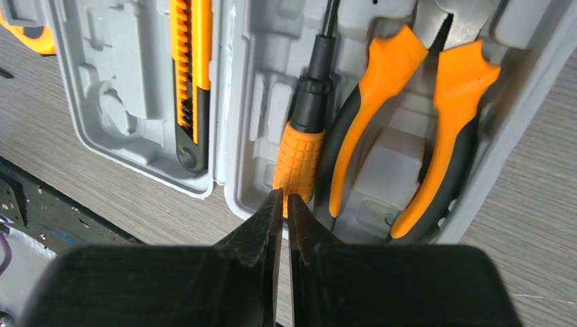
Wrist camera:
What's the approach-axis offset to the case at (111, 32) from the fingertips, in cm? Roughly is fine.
9 centimeters.
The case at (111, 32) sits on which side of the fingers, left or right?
Left.
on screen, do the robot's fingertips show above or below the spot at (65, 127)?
Below.
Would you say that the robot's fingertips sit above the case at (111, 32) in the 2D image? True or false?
False.
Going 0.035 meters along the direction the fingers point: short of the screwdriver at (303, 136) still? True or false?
False.
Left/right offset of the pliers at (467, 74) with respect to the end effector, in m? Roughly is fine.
Right 0.07 meters.
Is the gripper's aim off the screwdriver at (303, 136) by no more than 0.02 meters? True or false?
False.
